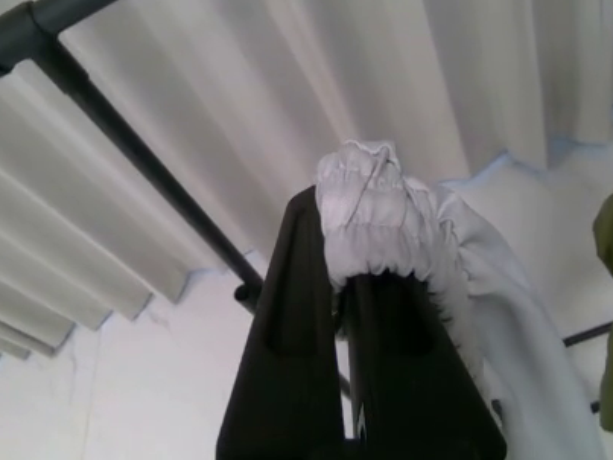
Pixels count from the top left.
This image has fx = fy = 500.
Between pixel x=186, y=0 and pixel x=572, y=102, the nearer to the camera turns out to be pixel x=186, y=0.
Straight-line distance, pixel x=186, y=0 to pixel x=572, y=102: 0.99 meters.
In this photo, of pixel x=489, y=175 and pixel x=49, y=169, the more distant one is pixel x=489, y=175.
